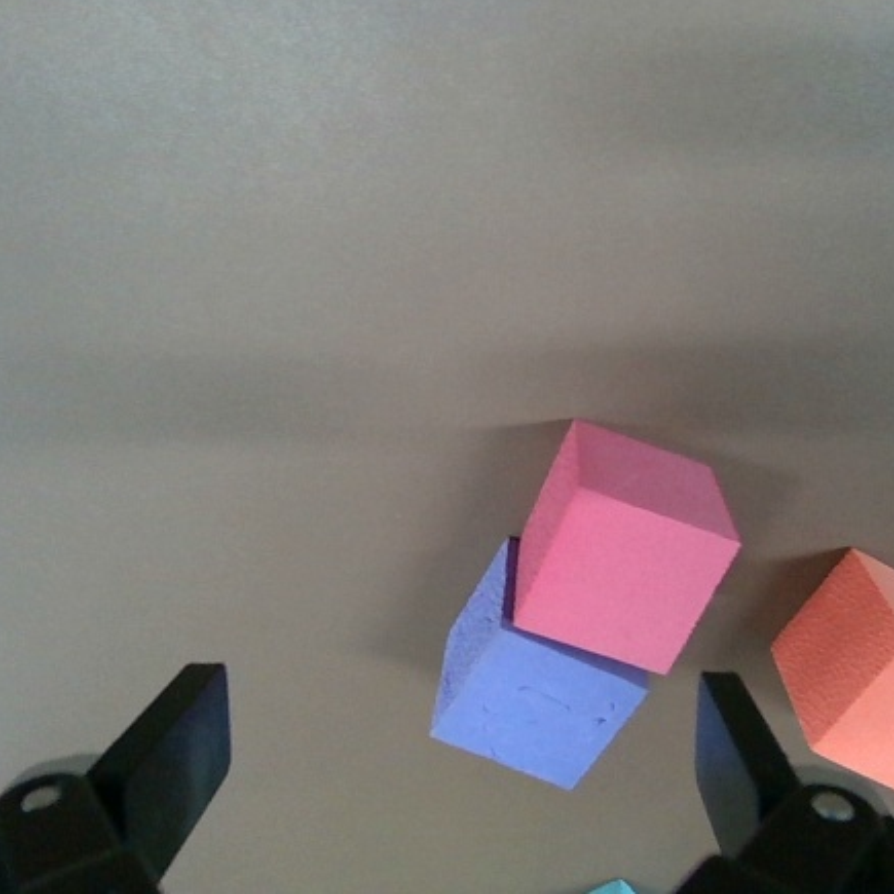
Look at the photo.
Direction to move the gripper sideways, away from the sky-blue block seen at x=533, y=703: left.
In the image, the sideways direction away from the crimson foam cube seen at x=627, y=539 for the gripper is left.
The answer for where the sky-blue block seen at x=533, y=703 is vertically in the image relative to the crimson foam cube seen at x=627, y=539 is down.
